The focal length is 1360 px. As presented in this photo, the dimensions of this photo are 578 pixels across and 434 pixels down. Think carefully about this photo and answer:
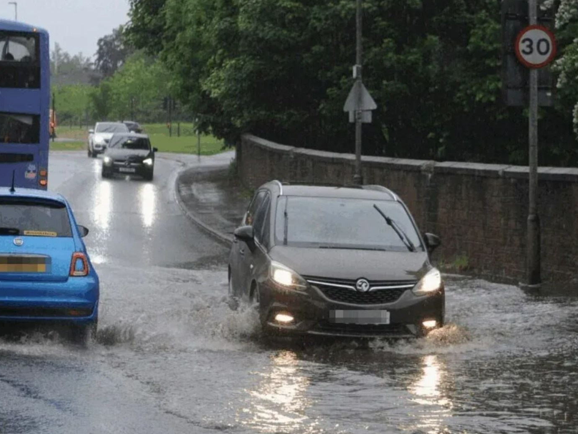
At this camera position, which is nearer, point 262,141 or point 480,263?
point 480,263

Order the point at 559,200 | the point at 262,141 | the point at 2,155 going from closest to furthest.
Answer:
the point at 559,200 < the point at 2,155 < the point at 262,141

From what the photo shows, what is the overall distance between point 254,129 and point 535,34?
1060 inches

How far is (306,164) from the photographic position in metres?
32.3

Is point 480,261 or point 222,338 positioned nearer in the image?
point 222,338

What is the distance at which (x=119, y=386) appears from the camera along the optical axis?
10041mm

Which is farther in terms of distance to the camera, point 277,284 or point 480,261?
point 480,261

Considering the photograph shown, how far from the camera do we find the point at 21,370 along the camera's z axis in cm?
1072

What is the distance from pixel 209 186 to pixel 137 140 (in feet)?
23.3

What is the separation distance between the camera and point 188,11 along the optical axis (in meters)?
43.3

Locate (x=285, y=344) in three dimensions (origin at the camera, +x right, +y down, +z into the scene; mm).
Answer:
(-37, 1192, 12749)

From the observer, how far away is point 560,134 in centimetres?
3433

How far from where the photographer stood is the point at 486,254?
20.2m

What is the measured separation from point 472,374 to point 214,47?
31570mm

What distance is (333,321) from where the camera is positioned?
12.3 m

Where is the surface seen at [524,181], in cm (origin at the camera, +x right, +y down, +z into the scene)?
(331, -50, 1918)

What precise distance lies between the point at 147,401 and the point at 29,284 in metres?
3.18

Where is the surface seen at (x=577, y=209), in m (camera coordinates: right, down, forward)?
(3.82, -0.10, 18.04)

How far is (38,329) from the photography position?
1311 centimetres

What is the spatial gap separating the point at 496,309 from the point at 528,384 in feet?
17.3

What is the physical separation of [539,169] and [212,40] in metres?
21.8

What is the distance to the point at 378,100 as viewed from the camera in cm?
3444

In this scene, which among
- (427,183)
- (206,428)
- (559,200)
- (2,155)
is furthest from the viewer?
(2,155)
